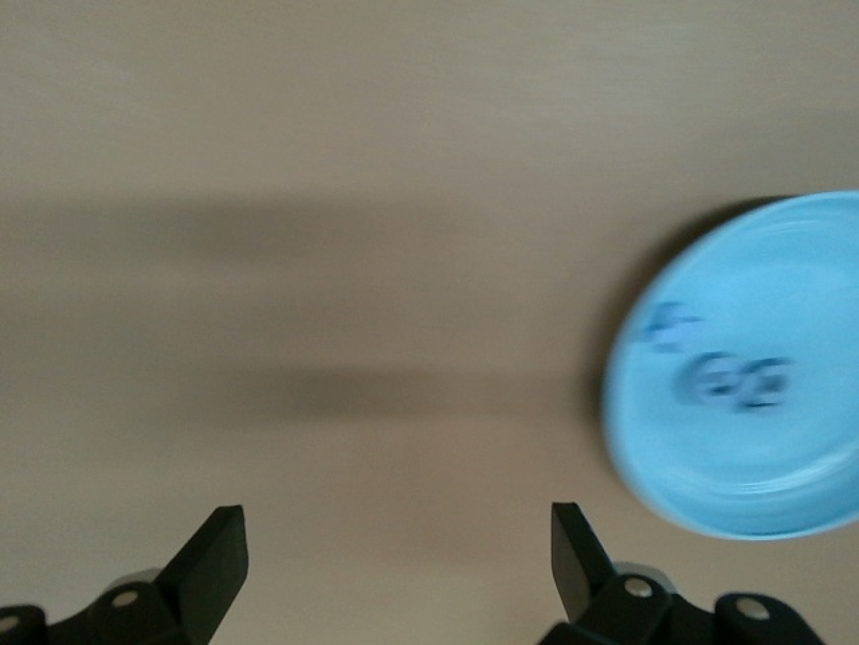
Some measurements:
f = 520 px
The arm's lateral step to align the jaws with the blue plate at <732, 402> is one hundred eighty-one millimetres right.
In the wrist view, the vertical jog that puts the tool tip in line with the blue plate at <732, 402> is one millimetre up.
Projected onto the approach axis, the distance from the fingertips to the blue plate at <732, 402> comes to one hundred twenty-seven millimetres.
